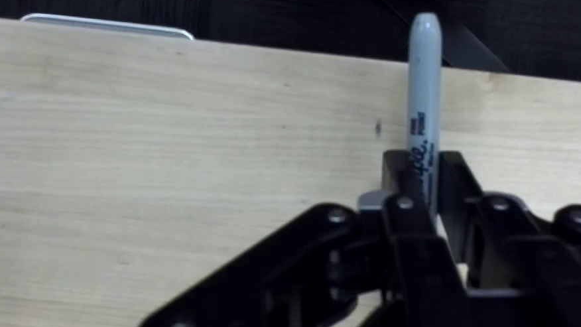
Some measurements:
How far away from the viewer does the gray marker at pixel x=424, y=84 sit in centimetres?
about 16.2 cm
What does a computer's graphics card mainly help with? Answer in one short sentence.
It mainly helps the computer produce images and video for the screen.
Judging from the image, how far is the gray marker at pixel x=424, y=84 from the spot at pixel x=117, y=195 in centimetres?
about 11.8 cm
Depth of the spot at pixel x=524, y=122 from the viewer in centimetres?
about 18.6 cm
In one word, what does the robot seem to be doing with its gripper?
Grasping
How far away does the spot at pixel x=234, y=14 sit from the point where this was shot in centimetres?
about 103.2 cm
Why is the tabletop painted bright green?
The tabletop isn't green; it is a light wood color.
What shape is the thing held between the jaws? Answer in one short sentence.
It is long and thin, like a cylinder with a rounded end.
